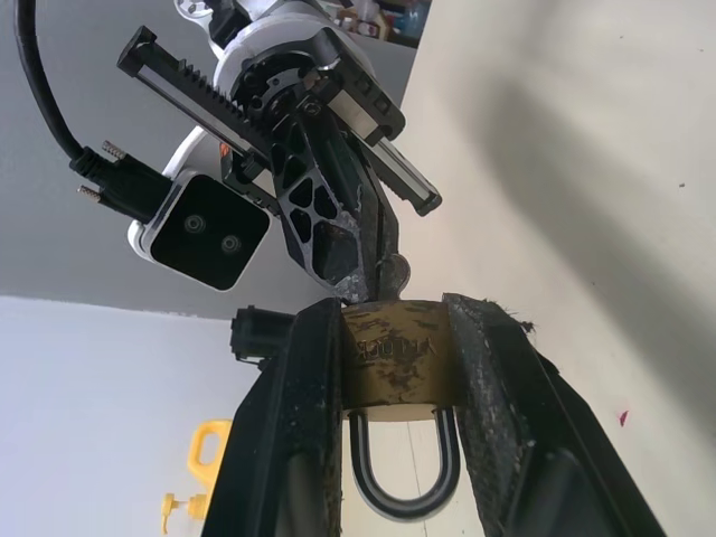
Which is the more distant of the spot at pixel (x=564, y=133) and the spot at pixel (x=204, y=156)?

The spot at pixel (x=564, y=133)

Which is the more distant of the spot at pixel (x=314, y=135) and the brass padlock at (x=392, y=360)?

The spot at pixel (x=314, y=135)

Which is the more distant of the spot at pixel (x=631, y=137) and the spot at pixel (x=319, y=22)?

The spot at pixel (x=631, y=137)

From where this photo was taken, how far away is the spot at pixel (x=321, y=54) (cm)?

Approx. 13.8 cm

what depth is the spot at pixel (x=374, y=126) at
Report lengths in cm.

Approx. 14.4 cm

